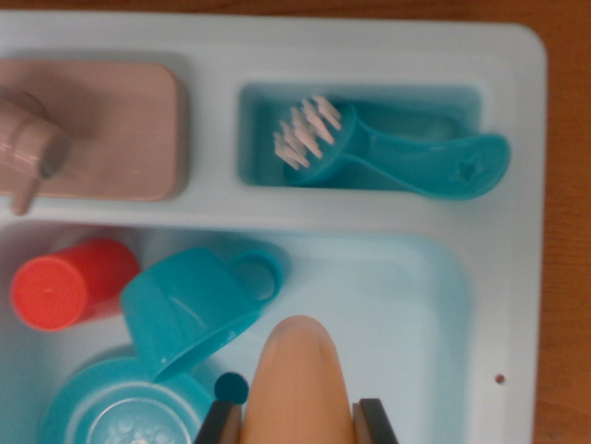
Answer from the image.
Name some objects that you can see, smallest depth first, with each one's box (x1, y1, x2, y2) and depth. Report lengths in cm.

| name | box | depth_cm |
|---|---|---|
| beige toy faucet | [0, 87, 70, 216] | 17.1 |
| teal brush | [274, 96, 510, 200] | 22.4 |
| red cup | [10, 239, 140, 331] | 23.2 |
| teal cup | [121, 248, 283, 381] | 23.8 |
| toy sink | [0, 12, 546, 444] | 27.2 |
| teal plate | [39, 358, 212, 444] | 28.1 |

